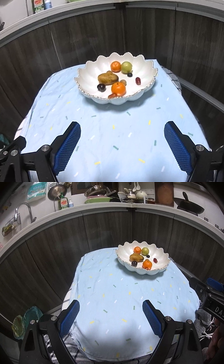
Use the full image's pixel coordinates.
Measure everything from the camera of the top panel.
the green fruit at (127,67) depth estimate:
473 millimeters
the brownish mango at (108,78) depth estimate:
436 millimeters
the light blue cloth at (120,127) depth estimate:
316 millimeters
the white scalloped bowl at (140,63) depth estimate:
479 millimeters
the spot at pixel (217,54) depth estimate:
301 millimeters
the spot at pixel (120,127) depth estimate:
315 millimeters
